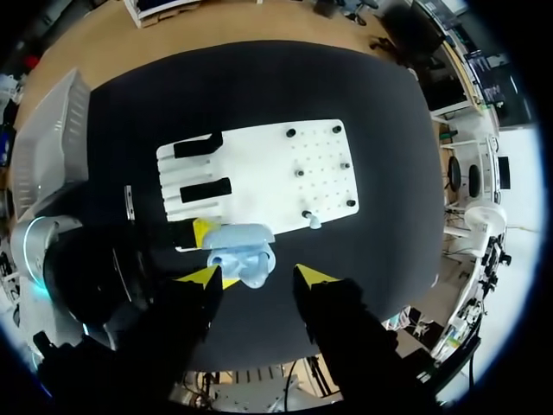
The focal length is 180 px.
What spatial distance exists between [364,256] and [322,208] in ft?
0.440

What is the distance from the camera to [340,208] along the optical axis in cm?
27.7

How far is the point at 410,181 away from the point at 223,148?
0.383m

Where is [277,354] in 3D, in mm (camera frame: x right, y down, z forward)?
(27, 319, 285)

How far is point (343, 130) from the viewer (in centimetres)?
26.9

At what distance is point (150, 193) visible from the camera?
0.234 metres

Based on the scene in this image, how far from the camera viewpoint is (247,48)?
0.789 ft

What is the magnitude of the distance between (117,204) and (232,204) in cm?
19.7

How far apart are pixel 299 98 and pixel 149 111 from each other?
243mm

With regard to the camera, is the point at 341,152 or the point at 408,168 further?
the point at 408,168

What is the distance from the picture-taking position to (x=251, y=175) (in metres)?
0.252

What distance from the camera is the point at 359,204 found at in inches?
11.24

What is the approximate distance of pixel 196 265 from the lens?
25.1 cm

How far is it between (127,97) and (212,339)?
469mm

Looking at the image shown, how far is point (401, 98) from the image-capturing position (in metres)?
0.294

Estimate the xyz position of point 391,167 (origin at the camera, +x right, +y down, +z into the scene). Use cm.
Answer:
(25.0, -6.9, 29.4)

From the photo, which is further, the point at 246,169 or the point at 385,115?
the point at 385,115

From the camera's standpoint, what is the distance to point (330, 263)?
0.284 m

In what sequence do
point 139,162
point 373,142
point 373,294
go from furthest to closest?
point 373,294 > point 373,142 > point 139,162

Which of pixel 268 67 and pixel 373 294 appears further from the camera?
pixel 373 294

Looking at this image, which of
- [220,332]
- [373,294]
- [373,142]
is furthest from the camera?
[373,294]

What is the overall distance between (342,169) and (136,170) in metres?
0.326

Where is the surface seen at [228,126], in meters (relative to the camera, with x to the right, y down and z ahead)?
(-0.053, -0.109, 0.246)
